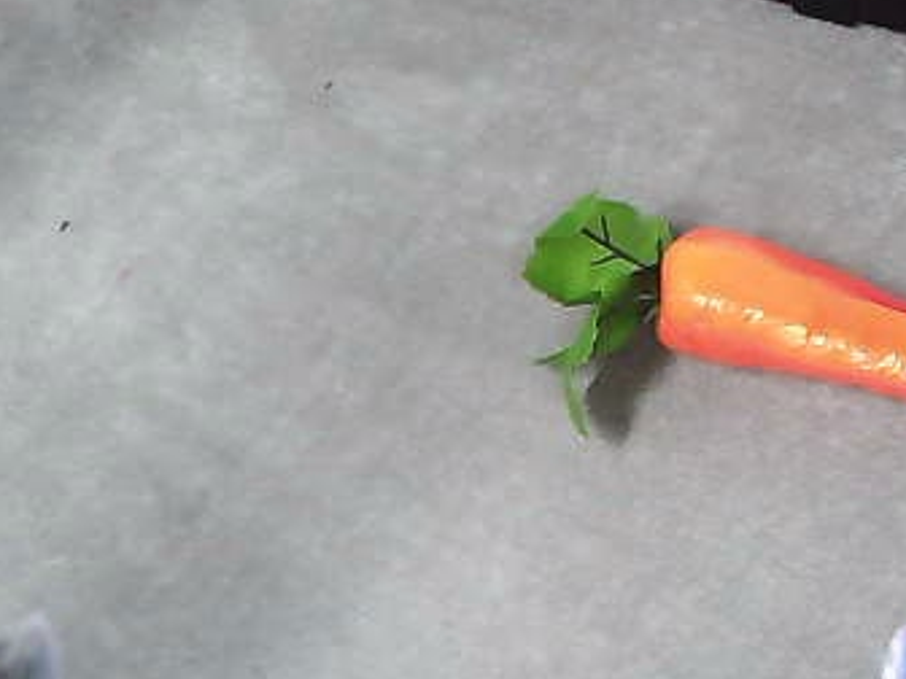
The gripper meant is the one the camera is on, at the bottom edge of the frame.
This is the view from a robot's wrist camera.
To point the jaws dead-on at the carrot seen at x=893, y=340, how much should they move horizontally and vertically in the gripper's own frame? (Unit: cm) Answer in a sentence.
The in-plane displacement from the gripper axis to the carrot seen at x=893, y=340 amounts to 12.0 cm right and 3.2 cm down.
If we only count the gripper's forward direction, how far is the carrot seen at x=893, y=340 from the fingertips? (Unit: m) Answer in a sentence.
In the pointing direction, the distance still to close between the jaws and the carrot seen at x=893, y=340 is 0.224 m.
